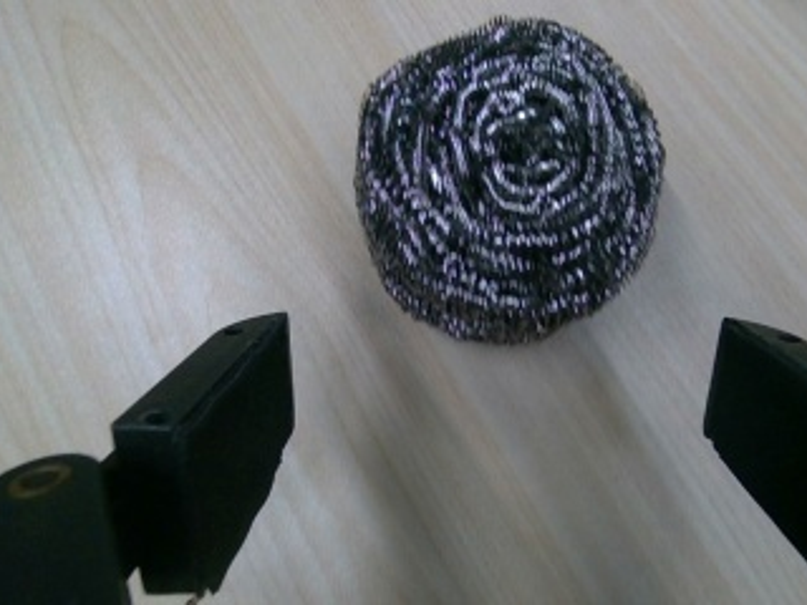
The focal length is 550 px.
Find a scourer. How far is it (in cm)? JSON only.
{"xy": [510, 177], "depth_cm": 9.3}
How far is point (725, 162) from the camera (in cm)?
13.3
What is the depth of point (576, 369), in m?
0.127
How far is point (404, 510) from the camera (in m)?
0.123
